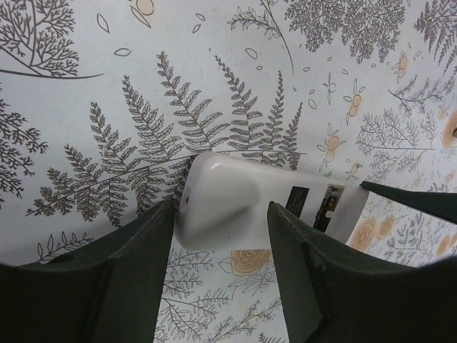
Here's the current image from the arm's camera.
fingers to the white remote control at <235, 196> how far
1.0 cm
